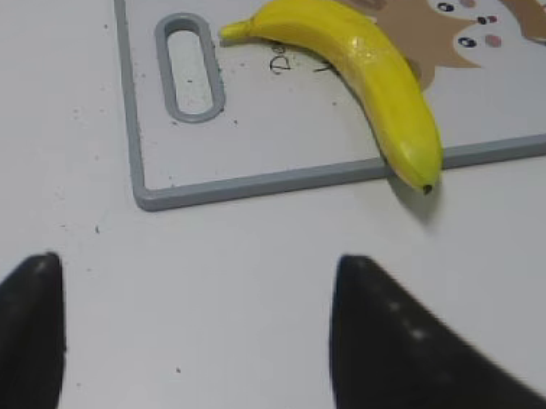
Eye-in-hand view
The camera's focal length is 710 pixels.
Prompt: Tell me the gap between the fingertips and the cutting board at (x=519, y=39).
a. 1.873 meters
b. 0.446 meters
c. 0.218 meters
d. 0.915 meters
Response: b. 0.446 meters

Prompt: Distance the end effector must still advance to draw even with the banana at (x=319, y=25)?
a. 0.756 meters
b. 0.370 meters
Response: b. 0.370 meters

Prompt: How far laterally do the gripper fingers have to travel to be aligned with the banana at (x=319, y=25)?
a. 0.086 meters right
b. 0.086 meters left
Response: a. 0.086 meters right

